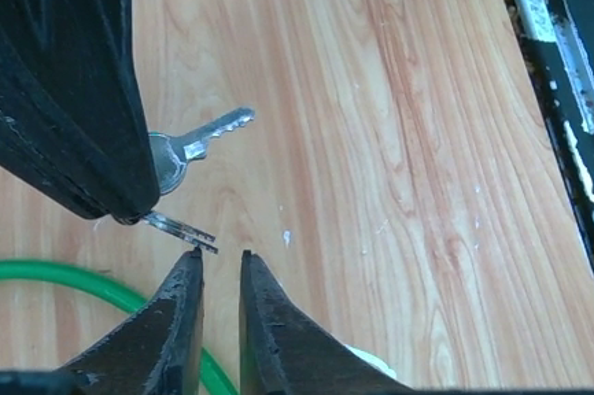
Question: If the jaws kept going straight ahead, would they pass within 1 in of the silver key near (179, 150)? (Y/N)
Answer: N

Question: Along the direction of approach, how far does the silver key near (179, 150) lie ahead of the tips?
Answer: 0.6 cm forward.

